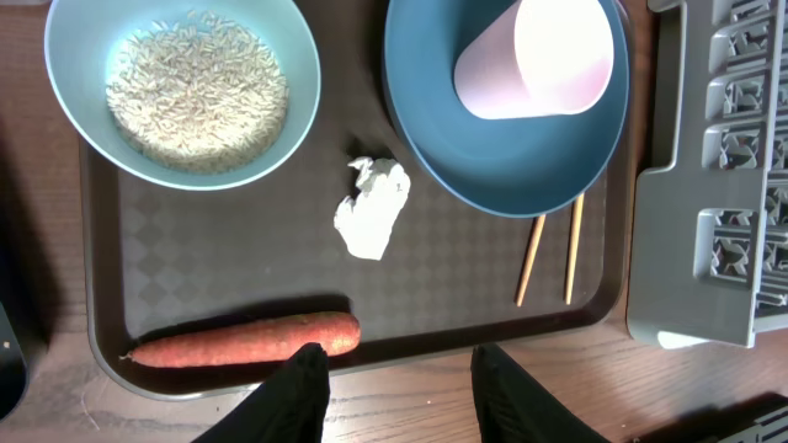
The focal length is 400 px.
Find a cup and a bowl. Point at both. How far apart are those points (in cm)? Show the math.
Cup: pixel (534, 67), depth ≈ 22.3 cm
Bowl: pixel (91, 25), depth ≈ 19.0 cm
Gap in the image plane ≈ 22.4 cm
Depth gap = 22.3 − 19.0 = 3.3 cm
Straight-line distance = √(gap in the image plane² + depth gap²) = √(22.4² + 3.3²) = 22.6 cm
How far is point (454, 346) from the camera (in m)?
0.31
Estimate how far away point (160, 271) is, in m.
0.23
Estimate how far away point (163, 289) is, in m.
0.23
